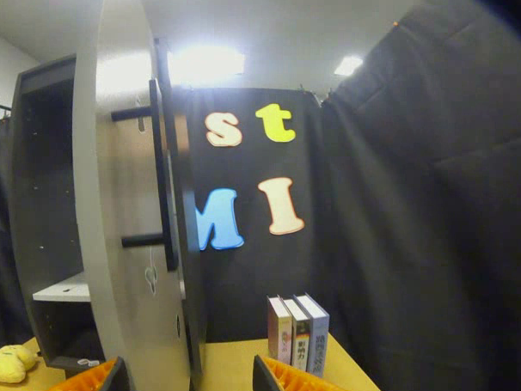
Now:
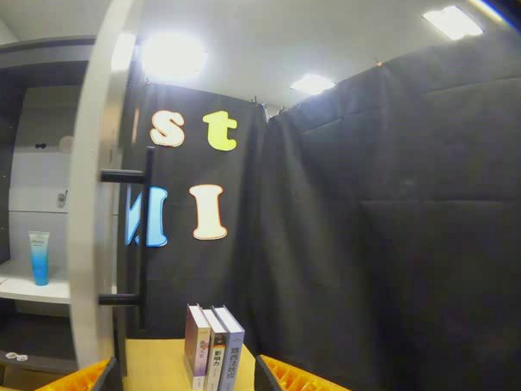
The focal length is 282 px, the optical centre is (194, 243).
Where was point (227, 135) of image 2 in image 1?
[283, 126]
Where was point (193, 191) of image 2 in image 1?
[262, 187]
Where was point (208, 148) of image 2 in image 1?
[268, 142]
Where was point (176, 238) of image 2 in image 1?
[253, 237]
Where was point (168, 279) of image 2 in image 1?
[251, 280]
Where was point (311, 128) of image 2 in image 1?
[363, 102]
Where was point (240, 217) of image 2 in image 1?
[314, 206]
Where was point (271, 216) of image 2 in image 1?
[347, 201]
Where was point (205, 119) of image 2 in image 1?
[258, 114]
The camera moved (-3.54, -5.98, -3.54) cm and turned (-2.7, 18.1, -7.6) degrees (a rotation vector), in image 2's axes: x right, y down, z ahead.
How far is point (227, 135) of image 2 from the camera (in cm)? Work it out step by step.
Match in image 1: (283, 126)
Lens distortion: too large to triangulate
Depth by eye ~ 138.9 cm
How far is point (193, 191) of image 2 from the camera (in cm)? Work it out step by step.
Match in image 1: (262, 187)
Lens distortion: too large to triangulate
Depth by eye ~ 133.3 cm
